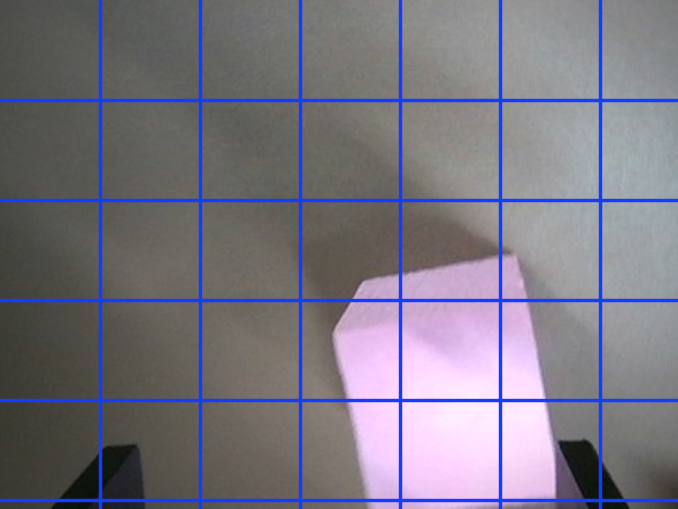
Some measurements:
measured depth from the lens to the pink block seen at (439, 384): 21.3 cm
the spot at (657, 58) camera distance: 23.4 cm
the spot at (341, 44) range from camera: 25.6 cm
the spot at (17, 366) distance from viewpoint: 31.0 cm
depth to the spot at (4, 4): 28.0 cm
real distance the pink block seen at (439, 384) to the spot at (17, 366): 19.2 cm
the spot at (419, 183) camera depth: 26.0 cm
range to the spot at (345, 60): 25.7 cm
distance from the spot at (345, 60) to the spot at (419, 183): 5.3 cm
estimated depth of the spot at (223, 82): 26.8 cm
